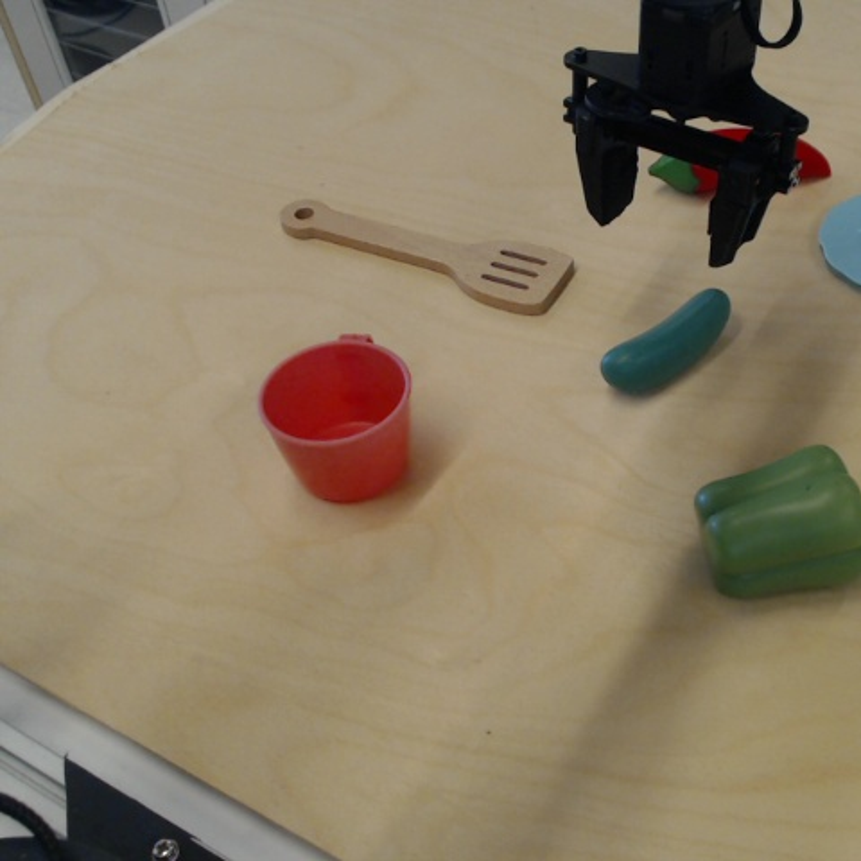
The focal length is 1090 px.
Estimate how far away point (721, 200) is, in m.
0.418
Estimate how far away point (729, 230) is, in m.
0.426
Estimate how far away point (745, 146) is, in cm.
40.8
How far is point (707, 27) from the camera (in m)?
0.382
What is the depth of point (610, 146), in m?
0.442
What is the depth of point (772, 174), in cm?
41.0
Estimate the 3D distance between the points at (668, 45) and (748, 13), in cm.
3.8
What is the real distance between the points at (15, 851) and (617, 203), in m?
0.327
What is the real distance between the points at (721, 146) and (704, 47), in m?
0.043
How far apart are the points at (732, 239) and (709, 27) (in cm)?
8.2
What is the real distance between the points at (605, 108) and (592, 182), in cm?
3.1
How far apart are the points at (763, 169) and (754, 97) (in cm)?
2.7
